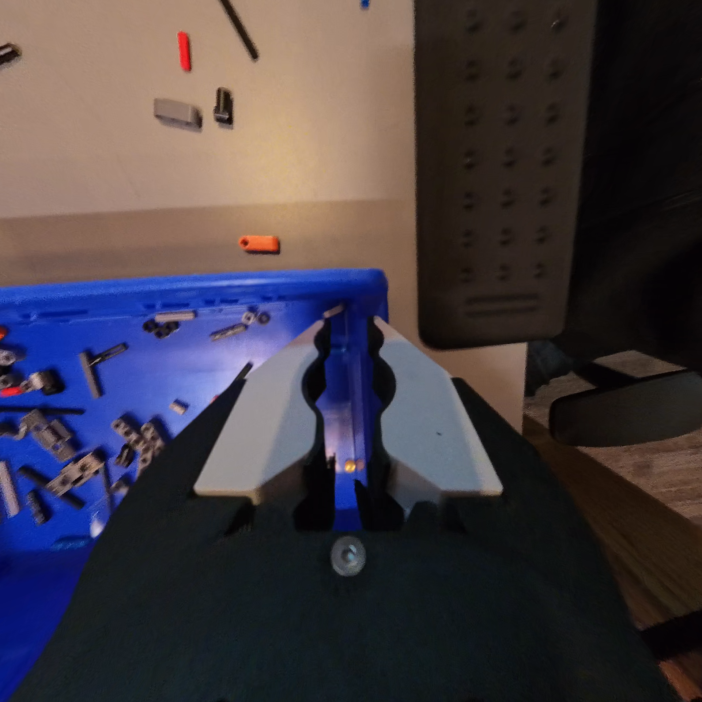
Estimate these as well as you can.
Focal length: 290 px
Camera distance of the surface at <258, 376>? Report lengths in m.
0.095 meters.

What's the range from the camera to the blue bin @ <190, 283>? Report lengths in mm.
95 millimeters.

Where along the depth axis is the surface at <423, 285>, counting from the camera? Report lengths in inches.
7.7 inches.

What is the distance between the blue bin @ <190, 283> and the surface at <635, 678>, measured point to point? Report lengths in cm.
12.5 centimeters.

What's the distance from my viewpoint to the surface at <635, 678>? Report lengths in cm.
4.0 centimeters.

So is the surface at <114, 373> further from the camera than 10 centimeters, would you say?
Yes.

